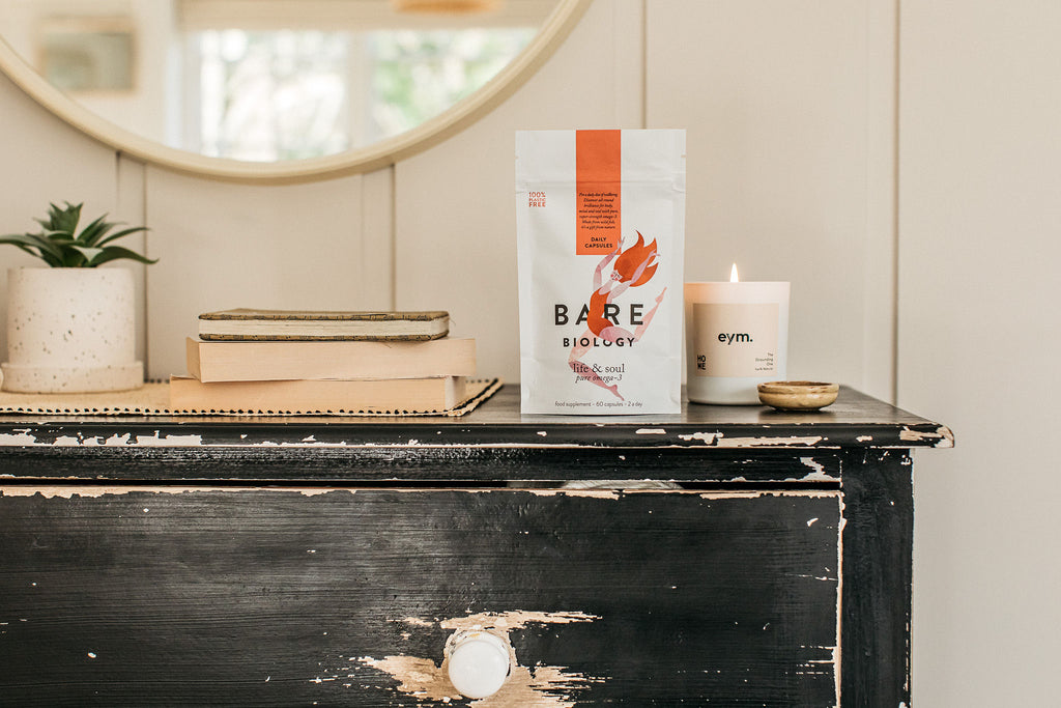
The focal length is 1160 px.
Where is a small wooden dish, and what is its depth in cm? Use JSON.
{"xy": [798, 395], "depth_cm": 83.4}
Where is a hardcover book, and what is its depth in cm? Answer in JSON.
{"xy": [316, 395], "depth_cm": 84.1}
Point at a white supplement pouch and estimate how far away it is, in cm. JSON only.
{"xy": [601, 268], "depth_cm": 83.0}
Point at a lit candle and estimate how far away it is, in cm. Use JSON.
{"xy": [735, 339], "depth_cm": 89.0}
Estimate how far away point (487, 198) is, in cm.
110.2
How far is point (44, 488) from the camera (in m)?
0.789
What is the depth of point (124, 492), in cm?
78.4
